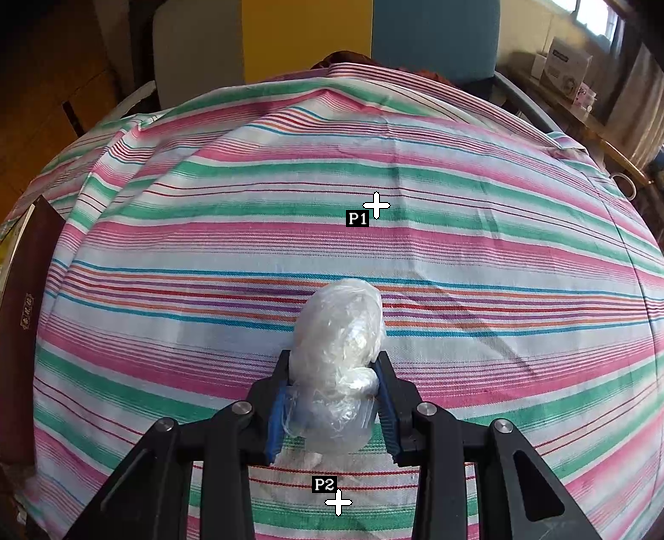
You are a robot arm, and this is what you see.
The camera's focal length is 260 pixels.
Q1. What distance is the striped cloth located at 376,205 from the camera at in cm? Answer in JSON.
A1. {"answer_cm": 17.4}

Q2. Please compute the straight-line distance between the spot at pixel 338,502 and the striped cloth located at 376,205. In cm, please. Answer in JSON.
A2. {"answer_cm": 17.6}

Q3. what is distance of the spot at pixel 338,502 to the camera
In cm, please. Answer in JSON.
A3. {"answer_cm": 8.3}

